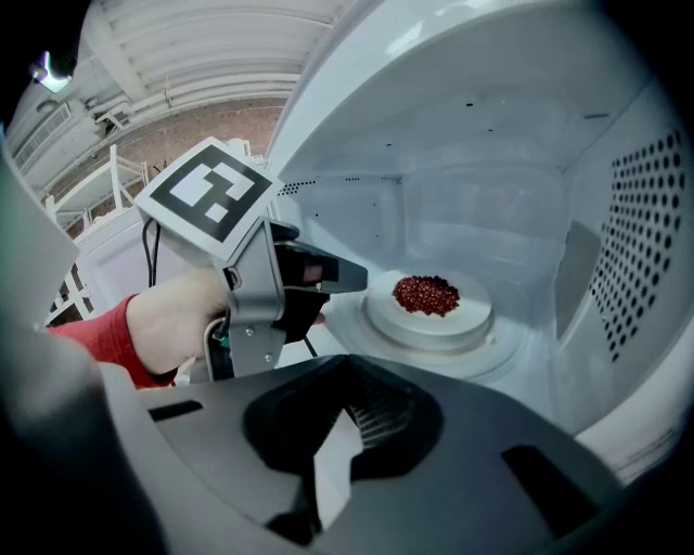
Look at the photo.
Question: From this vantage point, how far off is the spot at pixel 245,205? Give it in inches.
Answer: 3.1in

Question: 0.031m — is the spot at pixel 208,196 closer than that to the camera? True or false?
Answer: False

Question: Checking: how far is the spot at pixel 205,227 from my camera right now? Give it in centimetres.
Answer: 6.5cm

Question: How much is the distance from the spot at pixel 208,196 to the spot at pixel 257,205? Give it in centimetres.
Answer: 2.8cm

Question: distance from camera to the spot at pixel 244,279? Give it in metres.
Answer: 0.079m

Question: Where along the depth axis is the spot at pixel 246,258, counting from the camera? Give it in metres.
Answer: 0.079m

